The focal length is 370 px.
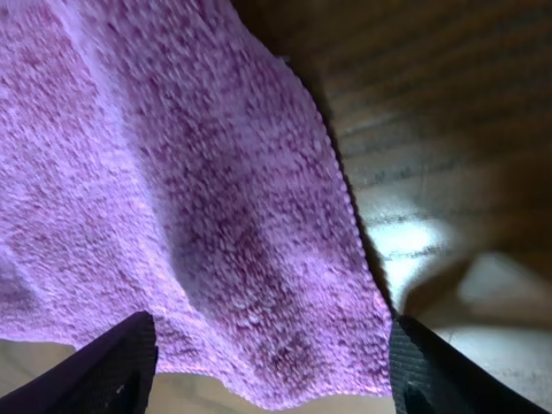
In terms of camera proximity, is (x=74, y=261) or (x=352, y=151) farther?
(x=74, y=261)

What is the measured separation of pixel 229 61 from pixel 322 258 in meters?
0.051

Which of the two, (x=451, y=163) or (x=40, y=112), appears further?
(x=40, y=112)

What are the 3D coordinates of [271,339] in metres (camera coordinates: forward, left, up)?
(0.106, 0.001, -0.038)

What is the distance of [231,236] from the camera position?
93 millimetres

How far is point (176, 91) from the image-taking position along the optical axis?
0.272 ft

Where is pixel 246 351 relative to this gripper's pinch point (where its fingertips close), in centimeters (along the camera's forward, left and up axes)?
(1.1, 0.7, -0.7)

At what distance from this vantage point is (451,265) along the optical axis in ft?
0.279

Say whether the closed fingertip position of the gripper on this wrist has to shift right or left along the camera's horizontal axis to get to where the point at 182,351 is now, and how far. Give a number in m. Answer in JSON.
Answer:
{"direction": "left", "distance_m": 0.036}

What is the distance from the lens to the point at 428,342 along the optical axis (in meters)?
0.078

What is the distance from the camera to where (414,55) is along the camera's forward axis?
2.75 inches

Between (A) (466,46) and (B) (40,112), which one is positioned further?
(B) (40,112)

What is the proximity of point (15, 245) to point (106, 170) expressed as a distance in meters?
0.065

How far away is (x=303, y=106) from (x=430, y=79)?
0.026 m

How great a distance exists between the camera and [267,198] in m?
0.091

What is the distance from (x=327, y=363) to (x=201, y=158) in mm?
70

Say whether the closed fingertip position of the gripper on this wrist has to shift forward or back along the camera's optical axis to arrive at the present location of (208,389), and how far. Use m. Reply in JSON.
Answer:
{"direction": "forward", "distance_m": 0.064}

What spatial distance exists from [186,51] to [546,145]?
0.236 feet

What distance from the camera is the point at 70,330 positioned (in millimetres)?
161

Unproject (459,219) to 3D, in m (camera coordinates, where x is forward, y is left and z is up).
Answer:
(0.080, -0.039, -0.003)

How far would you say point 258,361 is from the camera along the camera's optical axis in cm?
10.8

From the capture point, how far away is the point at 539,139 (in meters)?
0.067

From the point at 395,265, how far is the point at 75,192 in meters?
0.109

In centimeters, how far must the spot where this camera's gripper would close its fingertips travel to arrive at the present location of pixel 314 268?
2.2

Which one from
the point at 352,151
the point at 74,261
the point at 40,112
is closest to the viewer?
the point at 352,151

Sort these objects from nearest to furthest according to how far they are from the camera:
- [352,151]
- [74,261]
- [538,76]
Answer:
[538,76]
[352,151]
[74,261]

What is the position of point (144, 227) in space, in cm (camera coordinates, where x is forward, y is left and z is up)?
(12.3, 4.4, -0.7)
